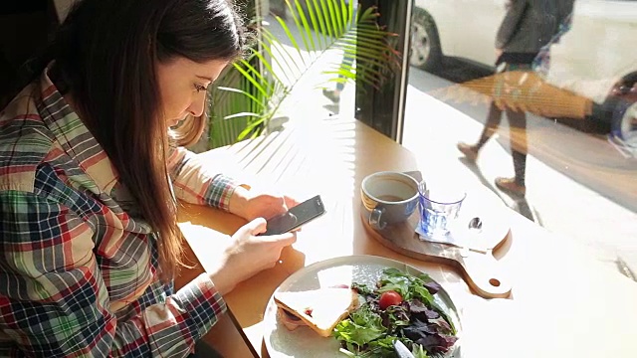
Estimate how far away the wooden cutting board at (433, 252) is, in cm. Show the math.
Edge pixels: (363, 178), (505, 298)
Real span across the view ≈ 30.0 cm
Span in pixels = √((505 - 363)² + (298 - 178)²) = 186 px
Focal length ≈ 520 px
Distance from the camera = focal length × real span / span in pixels = 520 × 30.0 / 186 = 83.9 cm
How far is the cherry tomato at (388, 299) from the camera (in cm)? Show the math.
Edge pixels: (378, 303), (401, 295)
Real span across the view ≈ 3.3 cm
Span in pixels = √((401 - 378)² + (303 - 295)²) = 24 px
Distance from the camera = focal length × real span / span in pixels = 520 × 3.3 / 24 = 71.5 cm
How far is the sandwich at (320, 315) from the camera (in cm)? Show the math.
Edge pixels: (274, 301), (357, 298)
Real span across the view ≈ 11.3 cm
Span in pixels = √((357 - 274)² + (301 - 298)²) = 83 px
Distance from the camera = focal length × real span / span in pixels = 520 × 11.3 / 83 = 70.8 cm
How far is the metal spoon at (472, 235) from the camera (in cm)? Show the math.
Edge pixels: (475, 216), (475, 252)
Real span across the view ≈ 6.2 cm
Span in pixels = 252 - 216 = 36 px
Distance from the camera = focal length × real span / span in pixels = 520 × 6.2 / 36 = 89.6 cm
